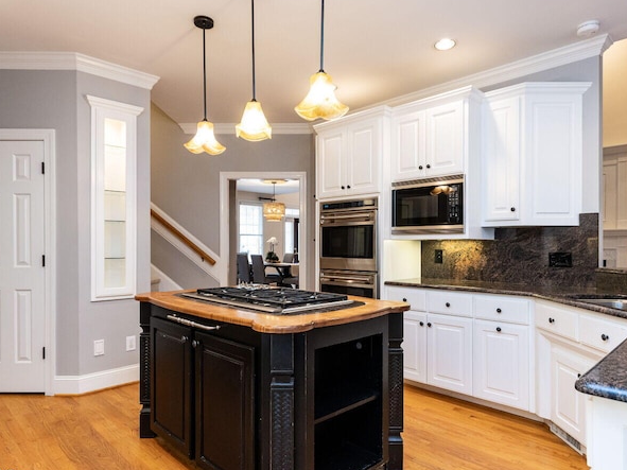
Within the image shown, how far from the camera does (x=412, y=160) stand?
3.47 m

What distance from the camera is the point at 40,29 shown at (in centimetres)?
288

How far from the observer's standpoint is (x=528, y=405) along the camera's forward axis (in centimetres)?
273

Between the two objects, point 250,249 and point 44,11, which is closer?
point 44,11

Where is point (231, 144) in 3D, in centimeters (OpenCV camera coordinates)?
(-100, -110, 511)

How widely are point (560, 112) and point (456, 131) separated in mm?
704

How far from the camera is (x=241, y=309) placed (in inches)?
76.6

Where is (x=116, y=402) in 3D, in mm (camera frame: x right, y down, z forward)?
(-1499, 1274, 3148)

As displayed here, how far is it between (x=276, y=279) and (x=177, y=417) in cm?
654

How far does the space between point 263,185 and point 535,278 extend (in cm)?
747

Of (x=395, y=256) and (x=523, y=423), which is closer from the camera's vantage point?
(x=523, y=423)

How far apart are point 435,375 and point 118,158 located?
10.3ft

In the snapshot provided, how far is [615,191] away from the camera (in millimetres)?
6411

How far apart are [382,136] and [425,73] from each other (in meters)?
0.64

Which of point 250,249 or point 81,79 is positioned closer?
point 81,79

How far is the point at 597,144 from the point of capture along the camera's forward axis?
2925 mm

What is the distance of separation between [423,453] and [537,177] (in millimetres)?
2042

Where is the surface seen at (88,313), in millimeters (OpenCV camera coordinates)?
(-1813, 633, 3355)

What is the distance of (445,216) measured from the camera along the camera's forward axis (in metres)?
3.25

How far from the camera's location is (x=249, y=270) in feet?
22.4

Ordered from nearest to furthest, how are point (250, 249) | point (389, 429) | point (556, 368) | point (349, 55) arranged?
1. point (389, 429)
2. point (556, 368)
3. point (349, 55)
4. point (250, 249)

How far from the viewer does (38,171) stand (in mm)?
3302

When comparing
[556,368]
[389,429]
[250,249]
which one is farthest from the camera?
[250,249]
